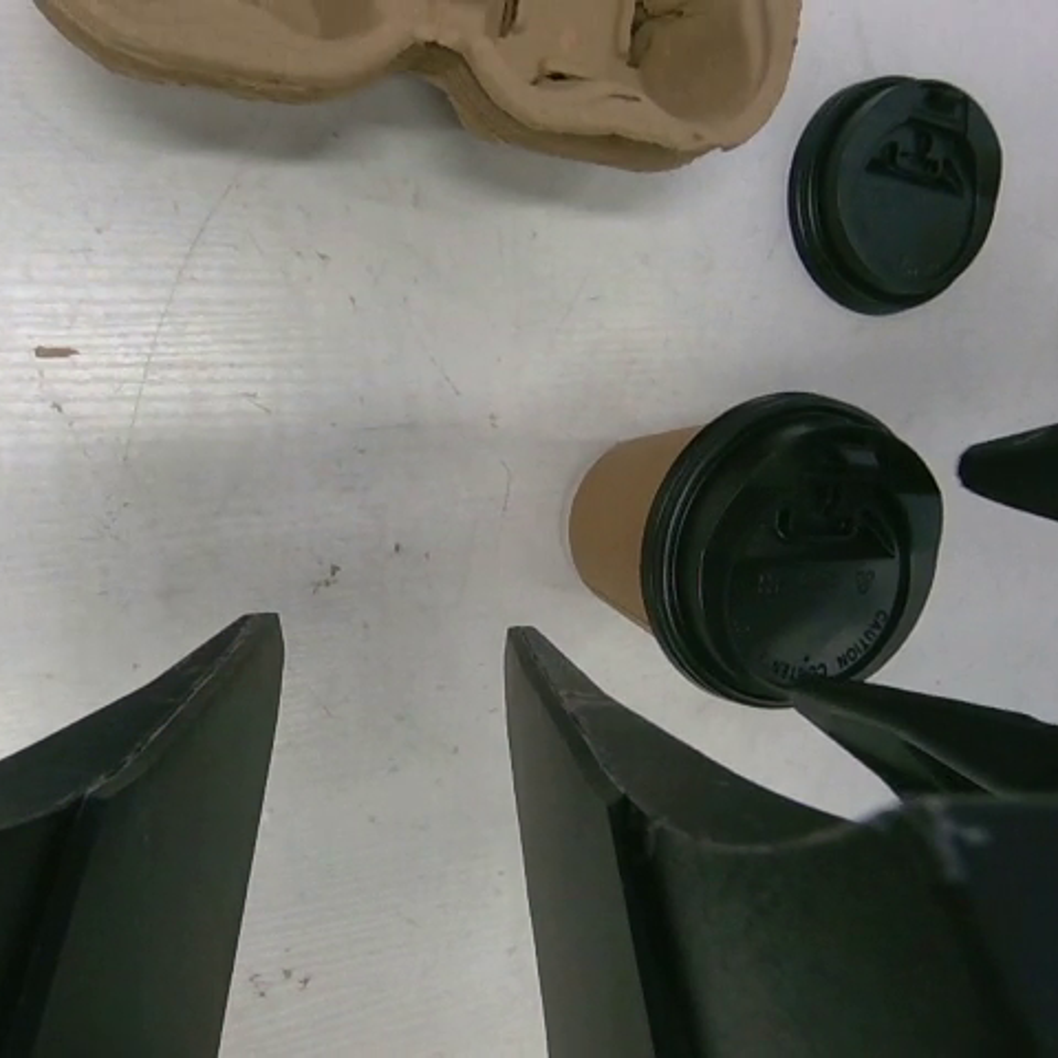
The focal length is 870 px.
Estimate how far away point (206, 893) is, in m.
0.104
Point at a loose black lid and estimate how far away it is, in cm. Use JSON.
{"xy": [893, 188], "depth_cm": 32.8}
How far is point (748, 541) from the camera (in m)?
0.226
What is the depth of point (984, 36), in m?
0.348
